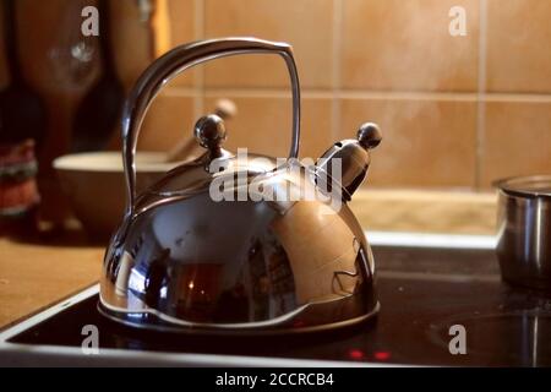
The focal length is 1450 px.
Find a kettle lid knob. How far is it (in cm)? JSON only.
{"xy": [209, 131], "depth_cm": 111.9}
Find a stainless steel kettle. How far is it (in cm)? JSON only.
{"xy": [239, 227], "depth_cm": 106.9}
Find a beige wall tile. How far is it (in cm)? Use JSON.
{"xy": [418, 141], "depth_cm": 153.4}
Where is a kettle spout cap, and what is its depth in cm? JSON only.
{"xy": [348, 161], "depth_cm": 115.4}
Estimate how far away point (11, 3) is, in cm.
161.5
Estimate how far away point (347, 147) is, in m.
1.157
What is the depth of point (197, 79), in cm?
159.6
